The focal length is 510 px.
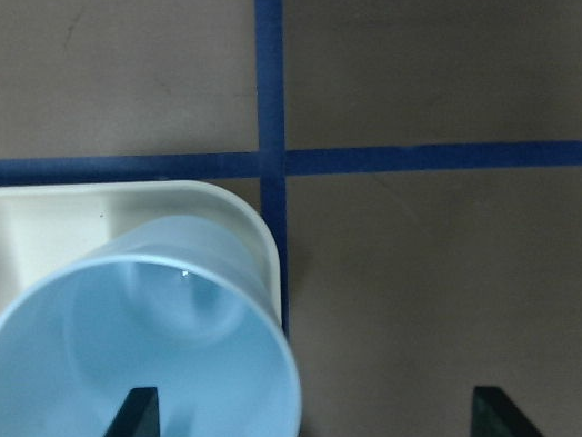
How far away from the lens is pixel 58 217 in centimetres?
19.4

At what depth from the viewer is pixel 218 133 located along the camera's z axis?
0.193 metres

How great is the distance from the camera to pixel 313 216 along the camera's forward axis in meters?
0.203

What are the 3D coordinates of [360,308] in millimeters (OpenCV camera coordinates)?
(29, 37, 214)

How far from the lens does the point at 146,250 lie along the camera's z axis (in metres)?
0.142

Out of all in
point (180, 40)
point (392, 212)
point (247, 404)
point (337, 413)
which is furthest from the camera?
point (337, 413)

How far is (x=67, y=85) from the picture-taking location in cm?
18.5

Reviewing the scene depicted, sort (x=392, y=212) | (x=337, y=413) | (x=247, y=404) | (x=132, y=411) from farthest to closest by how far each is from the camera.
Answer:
1. (x=337, y=413)
2. (x=392, y=212)
3. (x=247, y=404)
4. (x=132, y=411)

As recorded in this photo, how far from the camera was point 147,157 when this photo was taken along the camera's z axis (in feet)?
0.634

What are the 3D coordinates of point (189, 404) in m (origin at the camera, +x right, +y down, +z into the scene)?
(-0.034, 0.063, 0.175)

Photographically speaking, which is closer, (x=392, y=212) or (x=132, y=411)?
(x=132, y=411)

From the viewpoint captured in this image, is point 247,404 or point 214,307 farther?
point 214,307

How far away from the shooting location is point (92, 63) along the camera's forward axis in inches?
7.23

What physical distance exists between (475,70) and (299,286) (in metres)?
0.107

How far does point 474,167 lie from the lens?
0.665 ft

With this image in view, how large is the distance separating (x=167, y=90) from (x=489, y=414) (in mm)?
147

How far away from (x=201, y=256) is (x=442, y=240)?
0.343 feet

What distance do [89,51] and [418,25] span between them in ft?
0.391

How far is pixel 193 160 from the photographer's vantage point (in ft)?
0.638

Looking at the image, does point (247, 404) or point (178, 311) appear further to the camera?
point (178, 311)

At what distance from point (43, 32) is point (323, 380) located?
0.174 meters

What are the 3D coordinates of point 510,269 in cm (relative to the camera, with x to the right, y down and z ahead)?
(9.0, 2.1, 21.4)

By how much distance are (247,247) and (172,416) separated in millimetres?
65
